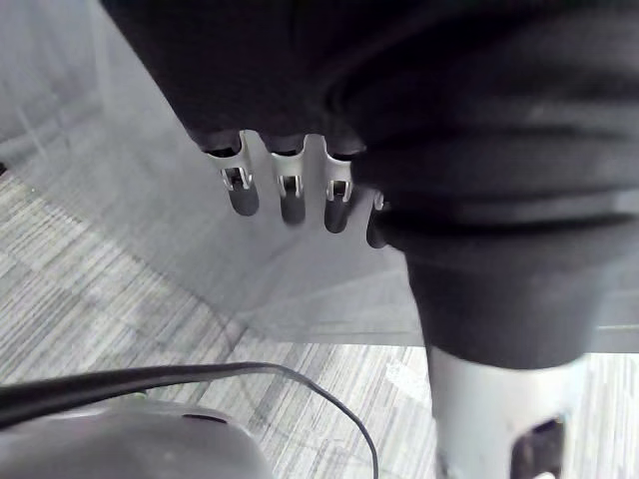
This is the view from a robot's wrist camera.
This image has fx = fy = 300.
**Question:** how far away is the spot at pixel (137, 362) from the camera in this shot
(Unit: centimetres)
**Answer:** About 52.8 cm

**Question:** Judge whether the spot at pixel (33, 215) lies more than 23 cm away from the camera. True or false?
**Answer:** True

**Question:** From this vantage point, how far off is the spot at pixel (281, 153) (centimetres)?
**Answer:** About 11.2 cm

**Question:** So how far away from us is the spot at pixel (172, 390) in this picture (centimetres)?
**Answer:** About 54.3 cm

